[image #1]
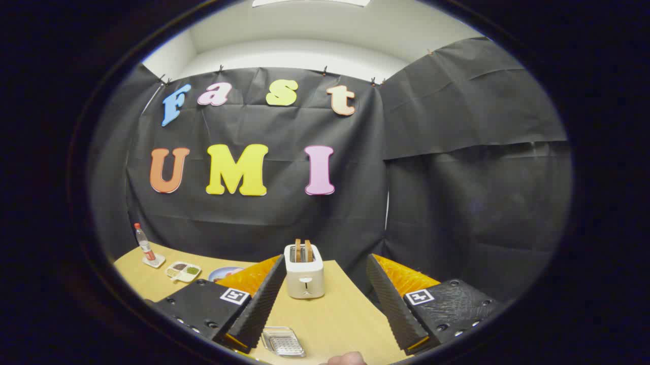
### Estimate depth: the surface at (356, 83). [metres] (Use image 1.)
1.03

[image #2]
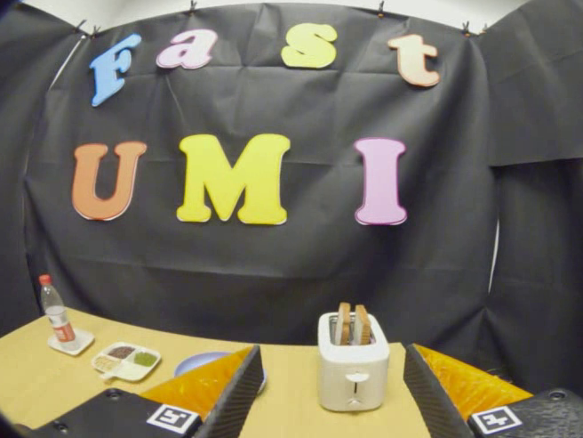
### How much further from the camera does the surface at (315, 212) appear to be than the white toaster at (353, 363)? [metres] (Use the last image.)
0.48

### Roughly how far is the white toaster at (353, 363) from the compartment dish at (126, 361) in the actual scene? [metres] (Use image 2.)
0.52

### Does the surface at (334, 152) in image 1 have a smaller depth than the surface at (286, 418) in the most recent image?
Nope.

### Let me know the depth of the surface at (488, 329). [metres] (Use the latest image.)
0.76

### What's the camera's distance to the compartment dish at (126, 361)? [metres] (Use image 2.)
0.50

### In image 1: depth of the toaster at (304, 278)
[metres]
0.39

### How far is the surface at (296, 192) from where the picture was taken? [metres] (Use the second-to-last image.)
0.86

